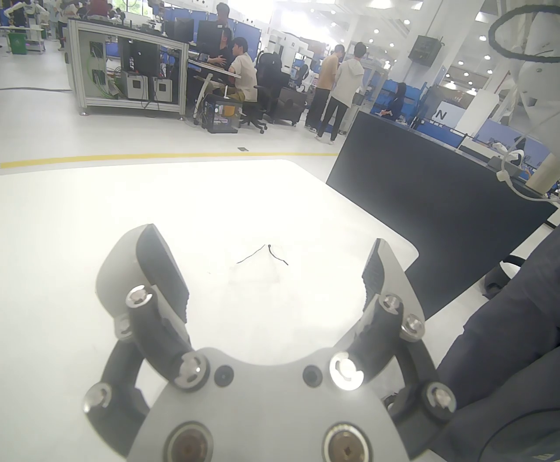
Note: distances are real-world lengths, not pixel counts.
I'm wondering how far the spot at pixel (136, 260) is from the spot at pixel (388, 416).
It's about 98 millimeters.

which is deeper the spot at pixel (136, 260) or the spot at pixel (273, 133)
The spot at pixel (273, 133) is farther.

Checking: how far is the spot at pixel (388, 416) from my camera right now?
About 51 millimeters.

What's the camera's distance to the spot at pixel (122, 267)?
That's 81 millimeters.

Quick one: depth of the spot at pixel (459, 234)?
It's about 725 millimeters away.

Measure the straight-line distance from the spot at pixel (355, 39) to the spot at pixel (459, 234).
roughly 7302 millimeters

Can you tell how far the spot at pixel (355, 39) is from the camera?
Estimated at 5441 millimeters.

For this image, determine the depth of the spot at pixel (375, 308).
That's 76 millimeters.

